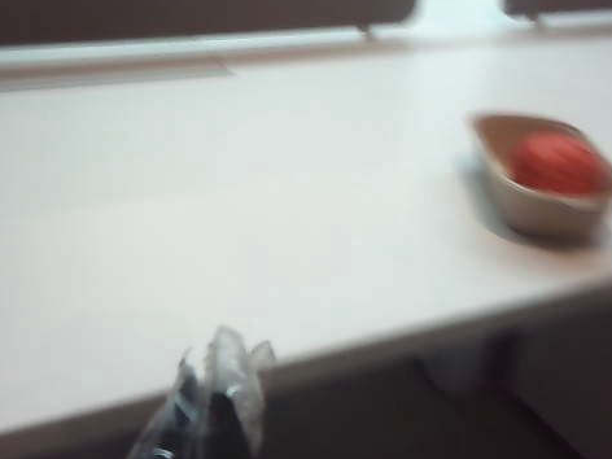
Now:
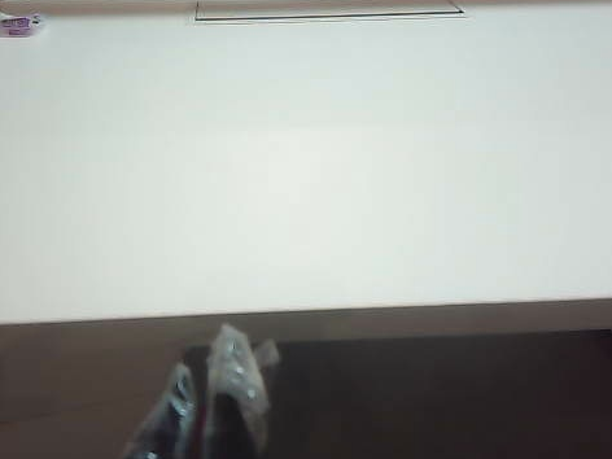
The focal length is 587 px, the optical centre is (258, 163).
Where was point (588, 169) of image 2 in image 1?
[321, 219]
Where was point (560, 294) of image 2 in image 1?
[289, 345]
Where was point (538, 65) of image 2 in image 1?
[290, 121]
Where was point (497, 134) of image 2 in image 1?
[250, 193]
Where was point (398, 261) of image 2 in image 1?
[151, 338]
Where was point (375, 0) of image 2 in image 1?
[151, 62]
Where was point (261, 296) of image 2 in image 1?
[9, 404]
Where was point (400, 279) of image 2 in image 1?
[151, 357]
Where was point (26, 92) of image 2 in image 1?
out of view
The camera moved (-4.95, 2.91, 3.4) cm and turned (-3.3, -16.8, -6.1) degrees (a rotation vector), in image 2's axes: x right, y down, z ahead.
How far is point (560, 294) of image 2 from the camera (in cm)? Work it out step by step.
Match in image 1: (289, 345)
Lens distortion: small
With the camera's turn undone = (289, 345) rotated by (3.3, 16.8, 6.1) degrees = (448, 329)
Shift in x = 448 - 560 = -112 px
Pixels from centre = 448 - 258 = 190 px
Depth = (focal length * move right - pixels from centre * move ahead) / shift = (587 * (-4.95) - 190 * 3.4) / (-112) = (-2905.65 - 646) / (-112) = -3551.65 / (-112) = 31.7 cm
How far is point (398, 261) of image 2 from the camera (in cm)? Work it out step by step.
Match in image 1: (151, 338)
Lens distortion: small
With the camera's turn undone = (151, 338) rotated by (3.3, 16.8, 6.1) degrees = (309, 297)
Shift in x = 309 - 398 = -89 px
Pixels from centre = 309 - 258 = 51 px
Depth = (focal length * move right - pixels from centre * move ahead) / shift = (587 * (-4.95) - 51 * 3.4) / (-89) = (-2905.65 - 173.4) / (-89) = -3079.05 / (-89) = 34.6 cm
